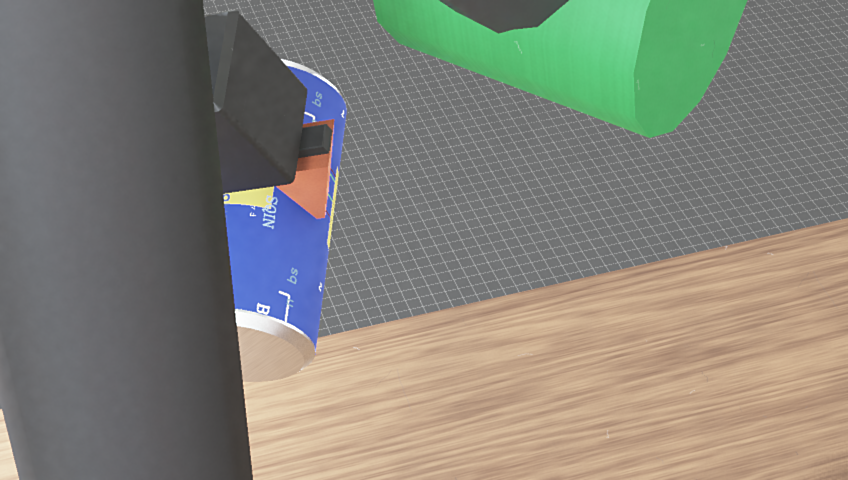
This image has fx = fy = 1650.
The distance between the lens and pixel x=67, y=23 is 30.4 centimetres.
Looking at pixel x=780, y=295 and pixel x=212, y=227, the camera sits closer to pixel x=212, y=227.
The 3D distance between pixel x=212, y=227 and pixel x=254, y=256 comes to 27.8 centimetres.
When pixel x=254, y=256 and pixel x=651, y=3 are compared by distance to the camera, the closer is pixel x=651, y=3.
